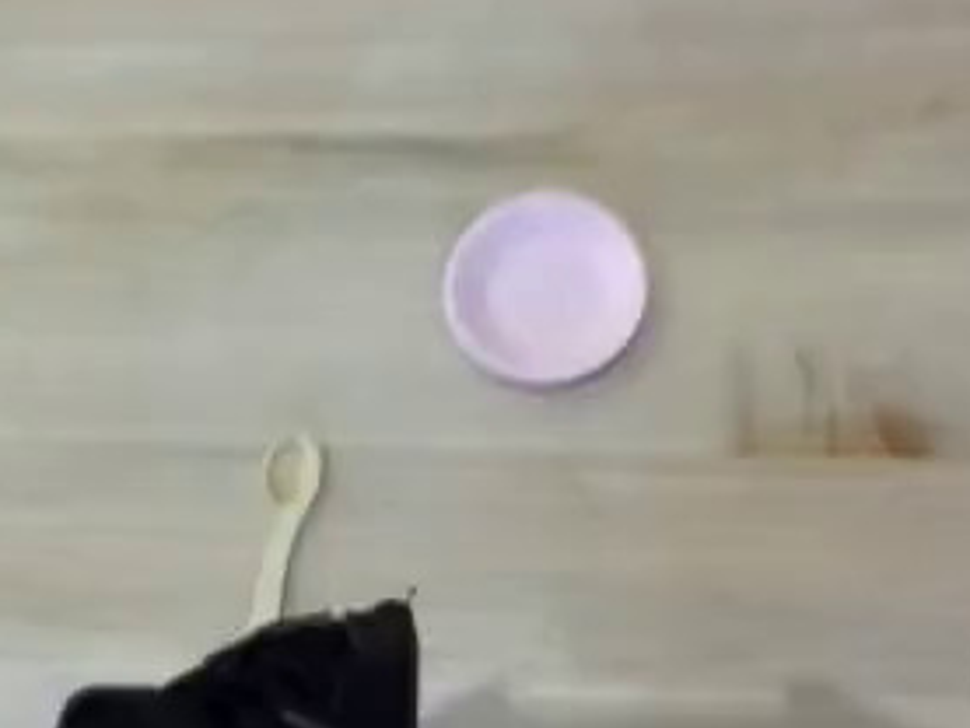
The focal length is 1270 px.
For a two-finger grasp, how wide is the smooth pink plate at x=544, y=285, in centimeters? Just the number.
8.0
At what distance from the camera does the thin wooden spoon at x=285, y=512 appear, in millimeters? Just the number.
498
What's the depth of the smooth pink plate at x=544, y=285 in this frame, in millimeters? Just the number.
497
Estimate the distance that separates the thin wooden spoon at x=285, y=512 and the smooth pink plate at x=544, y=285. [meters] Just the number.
0.134
